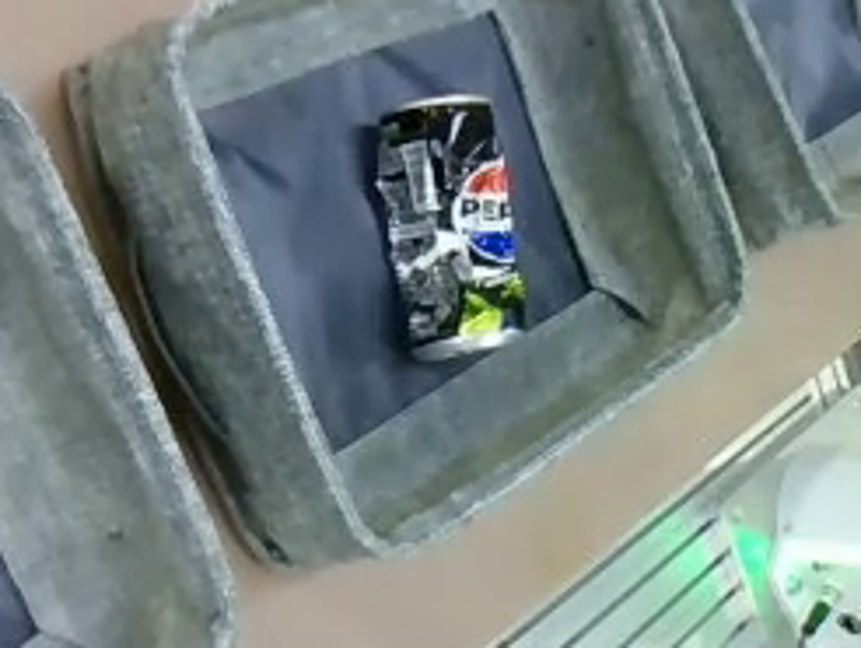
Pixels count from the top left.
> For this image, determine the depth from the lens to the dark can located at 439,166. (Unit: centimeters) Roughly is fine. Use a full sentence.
The z-distance from the camera to the dark can located at 439,166 is 54 cm.
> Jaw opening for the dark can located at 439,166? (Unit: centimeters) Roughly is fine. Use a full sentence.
From the image, the width of the dark can located at 439,166 is estimated at 5 cm.
